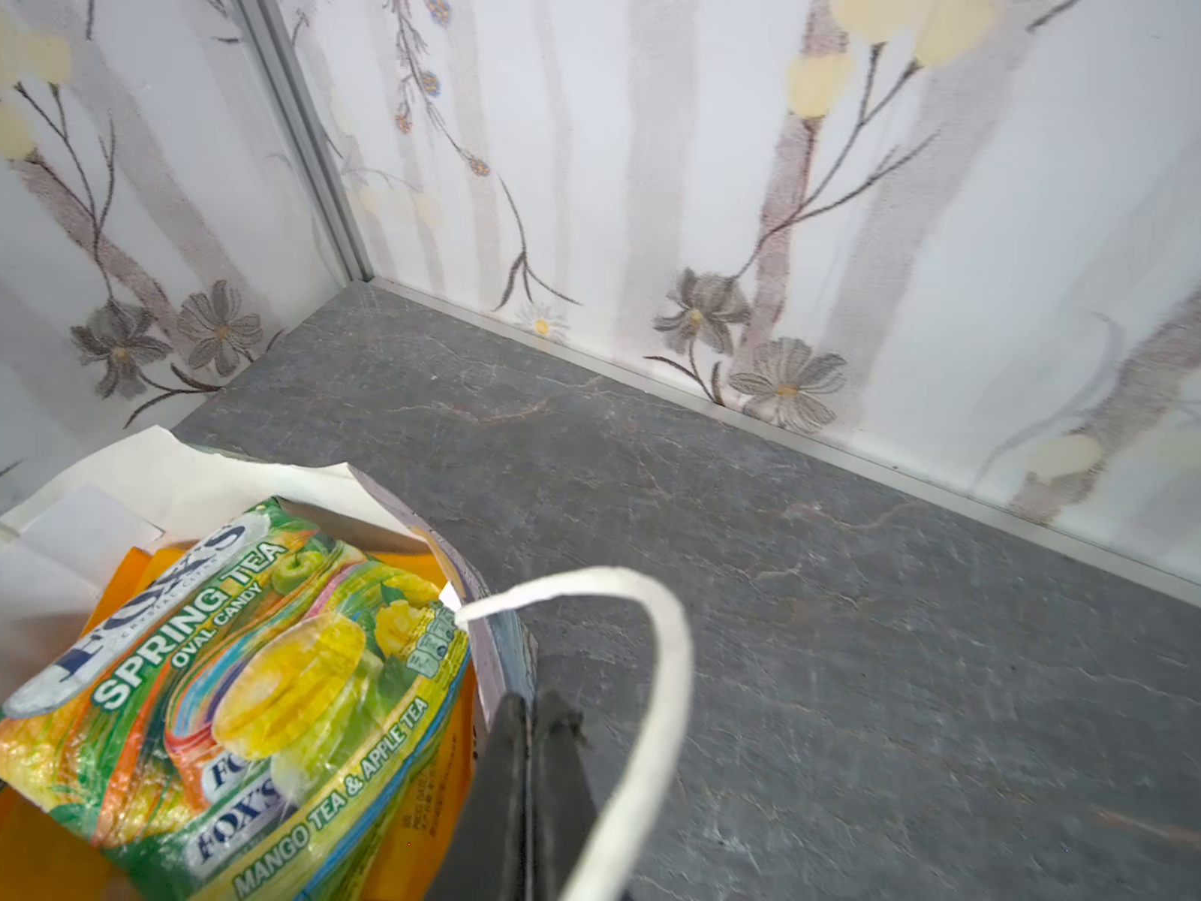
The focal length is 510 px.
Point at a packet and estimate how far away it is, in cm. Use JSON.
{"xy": [220, 739], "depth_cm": 15.8}
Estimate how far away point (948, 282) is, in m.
0.378
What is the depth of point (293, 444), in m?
0.556
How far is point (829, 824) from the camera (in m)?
0.317
